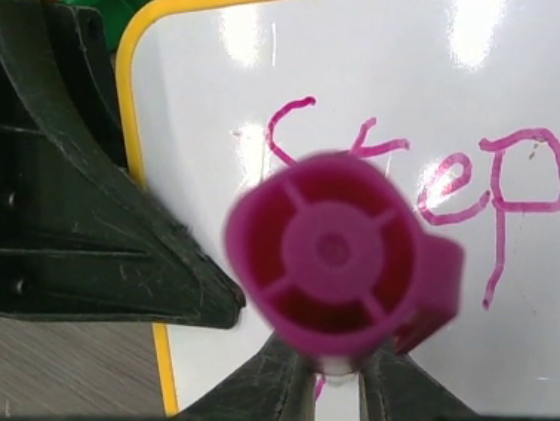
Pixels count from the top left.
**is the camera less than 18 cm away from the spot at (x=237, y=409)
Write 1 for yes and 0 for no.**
1

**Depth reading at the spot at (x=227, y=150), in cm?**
19.7 cm

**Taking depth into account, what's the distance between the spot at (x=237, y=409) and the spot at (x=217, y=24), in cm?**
14.0 cm

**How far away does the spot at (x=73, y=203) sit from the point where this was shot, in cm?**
19.9 cm

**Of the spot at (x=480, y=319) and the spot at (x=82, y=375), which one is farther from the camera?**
The spot at (x=82, y=375)

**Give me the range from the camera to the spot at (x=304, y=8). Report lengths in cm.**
17.9 cm

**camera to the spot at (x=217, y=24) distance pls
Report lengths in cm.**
19.2 cm

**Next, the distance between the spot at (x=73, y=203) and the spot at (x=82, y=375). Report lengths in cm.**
21.4 cm

